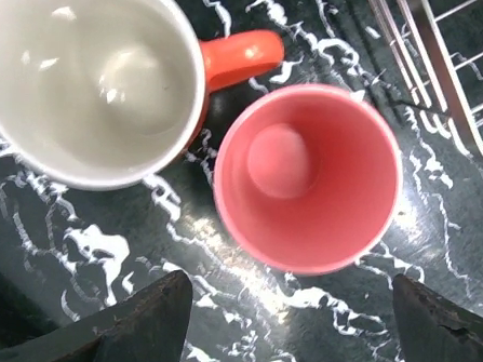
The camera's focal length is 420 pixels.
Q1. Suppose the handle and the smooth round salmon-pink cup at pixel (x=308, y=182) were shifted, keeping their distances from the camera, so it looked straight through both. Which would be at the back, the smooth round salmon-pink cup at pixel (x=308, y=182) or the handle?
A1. The smooth round salmon-pink cup.

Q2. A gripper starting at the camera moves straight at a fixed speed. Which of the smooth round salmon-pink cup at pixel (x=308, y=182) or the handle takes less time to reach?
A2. The handle.

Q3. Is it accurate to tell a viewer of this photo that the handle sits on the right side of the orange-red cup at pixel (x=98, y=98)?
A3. Yes.

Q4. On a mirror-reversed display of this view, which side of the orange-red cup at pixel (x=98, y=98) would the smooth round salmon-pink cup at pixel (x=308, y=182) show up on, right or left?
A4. Left.

